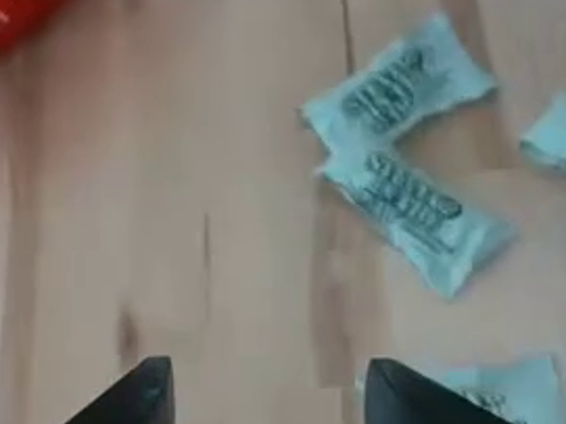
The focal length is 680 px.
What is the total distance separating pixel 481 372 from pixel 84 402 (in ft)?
0.400

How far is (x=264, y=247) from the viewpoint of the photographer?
8.74 inches

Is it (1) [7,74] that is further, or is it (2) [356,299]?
(1) [7,74]

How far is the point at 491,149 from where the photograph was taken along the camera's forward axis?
0.731ft

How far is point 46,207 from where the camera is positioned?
0.241 meters

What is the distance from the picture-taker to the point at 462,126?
22.8cm

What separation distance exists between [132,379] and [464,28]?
7.50 inches

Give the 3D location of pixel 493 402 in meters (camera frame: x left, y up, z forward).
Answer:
(-0.057, -0.052, 0.189)

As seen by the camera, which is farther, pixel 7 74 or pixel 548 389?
pixel 7 74

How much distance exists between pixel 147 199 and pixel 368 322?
0.288 feet

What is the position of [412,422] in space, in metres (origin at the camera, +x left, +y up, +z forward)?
(-0.016, -0.027, 0.086)

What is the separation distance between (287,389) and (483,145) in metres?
0.099

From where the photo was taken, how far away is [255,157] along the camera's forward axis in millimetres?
236

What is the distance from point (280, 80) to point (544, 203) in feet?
0.317

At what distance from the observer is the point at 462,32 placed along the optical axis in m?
0.242

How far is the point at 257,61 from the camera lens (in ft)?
0.824

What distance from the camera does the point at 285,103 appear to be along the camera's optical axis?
0.242 metres

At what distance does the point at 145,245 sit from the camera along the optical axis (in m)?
0.229

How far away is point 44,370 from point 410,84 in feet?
0.507

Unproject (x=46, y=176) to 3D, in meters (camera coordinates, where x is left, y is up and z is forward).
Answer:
(0.088, 0.013, 0.247)

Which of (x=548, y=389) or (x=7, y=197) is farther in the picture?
(x=7, y=197)
